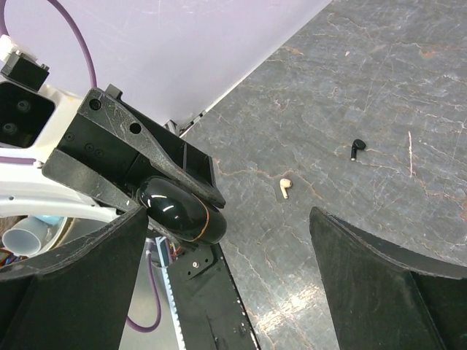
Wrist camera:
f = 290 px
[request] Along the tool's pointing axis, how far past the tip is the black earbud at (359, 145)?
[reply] Approx. 22.0 centimeters
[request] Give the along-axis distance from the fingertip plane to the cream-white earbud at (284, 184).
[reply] Approx. 20.3 centimeters
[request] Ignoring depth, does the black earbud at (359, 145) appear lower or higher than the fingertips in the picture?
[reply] Higher
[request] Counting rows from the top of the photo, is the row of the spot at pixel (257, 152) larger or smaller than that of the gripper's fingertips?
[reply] Smaller
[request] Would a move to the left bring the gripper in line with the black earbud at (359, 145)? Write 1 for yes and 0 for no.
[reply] 0
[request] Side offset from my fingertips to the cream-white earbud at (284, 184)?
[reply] 8.7 centimeters right
